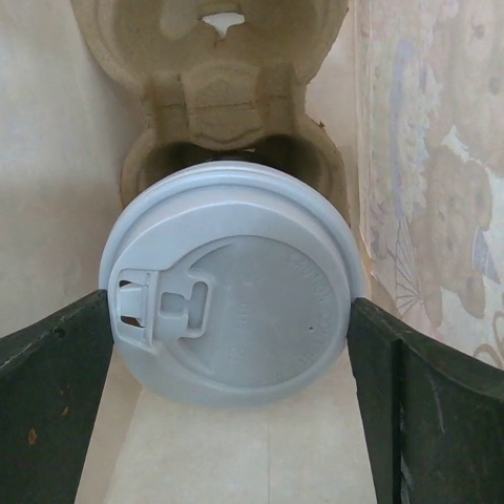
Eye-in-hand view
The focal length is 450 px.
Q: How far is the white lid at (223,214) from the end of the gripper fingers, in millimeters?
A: 39 millimeters.
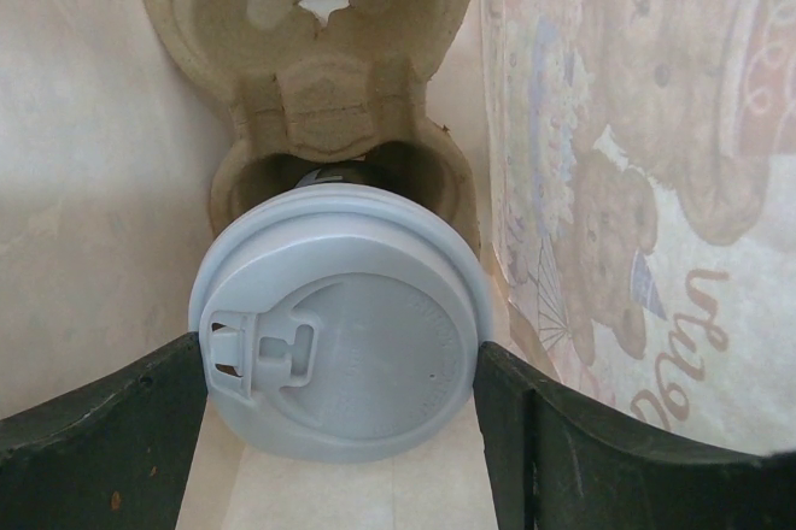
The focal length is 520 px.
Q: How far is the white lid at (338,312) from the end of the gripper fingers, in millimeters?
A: 21 millimeters.
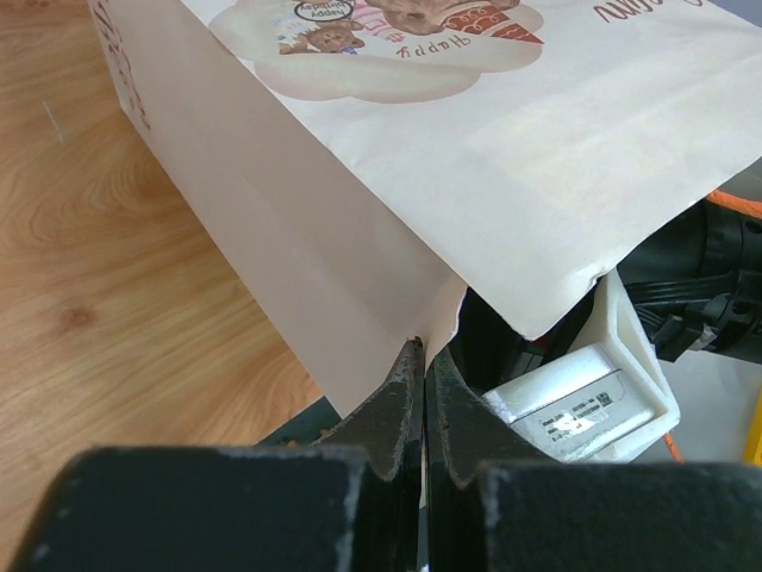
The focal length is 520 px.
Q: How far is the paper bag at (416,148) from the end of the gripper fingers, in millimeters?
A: 57 millimeters.
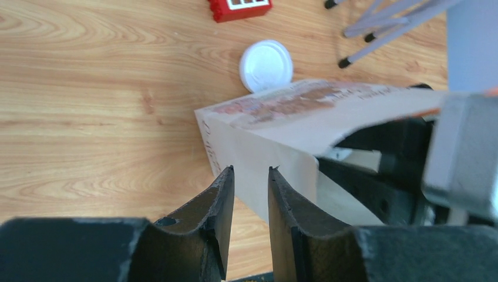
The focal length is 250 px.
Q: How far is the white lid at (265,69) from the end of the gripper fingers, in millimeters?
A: 313 millimeters.
